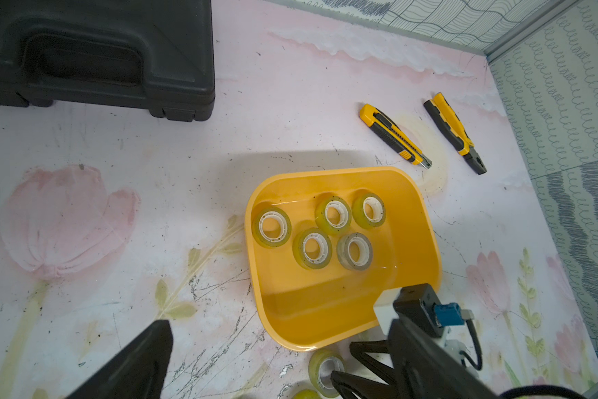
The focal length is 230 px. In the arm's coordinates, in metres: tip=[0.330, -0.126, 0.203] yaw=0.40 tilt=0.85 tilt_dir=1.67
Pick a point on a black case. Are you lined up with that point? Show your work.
Black case: at (127, 53)
Where the gripper would land if it went straight down: (229, 303)
Gap right in the picture ≈ -0.124 m
Gap up in the picture ≈ 0.226 m
Picture right, in the arm's axes = (cos(yaw), sin(yaw)) = (cos(0.40), sin(0.40)) = (0.921, 0.389)
Picture up, in the arm's axes = (-sin(yaw), cos(yaw)) = (-0.389, 0.921)
Move = gap right × picture right + gap up × picture up = -0.124 × (0.921, 0.389) + 0.226 × (-0.389, 0.921) = (-0.202, 0.160) m
Target = tip + move = (0.330, -0.126) + (-0.202, 0.160) = (0.128, 0.034) m
Distance to move = √((-0.202)² + 0.160²) = 0.258 m
Lined up (within 0.02 m)? 0.258 ≥ 0.02, so no
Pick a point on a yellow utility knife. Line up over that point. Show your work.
Yellow utility knife: at (382, 125)
Where the gripper would land if it went straight down: (229, 303)
Gap right in the picture ≈ 0.230 m
Gap up in the picture ≈ 0.251 m
Picture right, in the arm's axes = (cos(yaw), sin(yaw)) = (cos(0.40), sin(0.40)) = (0.921, 0.389)
Picture up, in the arm's axes = (-sin(yaw), cos(yaw)) = (-0.389, 0.921)
Move = gap right × picture right + gap up × picture up = 0.230 × (0.921, 0.389) + 0.251 × (-0.389, 0.921) = (0.114, 0.321) m
Target = tip + move = (0.330, -0.126) + (0.114, 0.321) = (0.444, 0.195) m
Distance to move = √(0.114² + 0.321²) = 0.341 m
Already lined up (within 0.02 m)? 0.341 ≥ 0.02, so no
